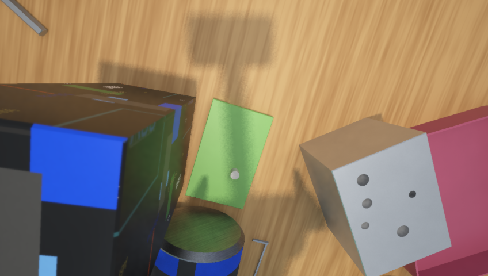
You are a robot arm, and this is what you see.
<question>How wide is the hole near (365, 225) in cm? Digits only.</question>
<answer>0.6</answer>
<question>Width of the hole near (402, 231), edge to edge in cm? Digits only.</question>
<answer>0.9</answer>
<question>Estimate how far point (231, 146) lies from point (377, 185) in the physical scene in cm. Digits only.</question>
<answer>11.7</answer>
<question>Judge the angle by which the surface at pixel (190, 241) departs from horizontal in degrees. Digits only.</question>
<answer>90</answer>
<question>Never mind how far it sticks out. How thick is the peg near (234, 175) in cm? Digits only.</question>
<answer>0.8</answer>
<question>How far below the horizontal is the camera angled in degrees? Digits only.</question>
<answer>77</answer>
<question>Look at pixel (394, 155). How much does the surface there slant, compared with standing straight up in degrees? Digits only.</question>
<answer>90</answer>
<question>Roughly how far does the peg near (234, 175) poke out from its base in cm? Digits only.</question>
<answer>0.9</answer>
